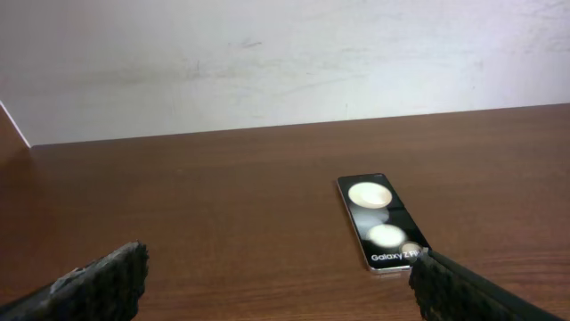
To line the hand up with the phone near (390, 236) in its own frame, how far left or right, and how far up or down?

You'd move 0.117 m right and 0.145 m down.

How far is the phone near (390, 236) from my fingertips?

0.260 m away.

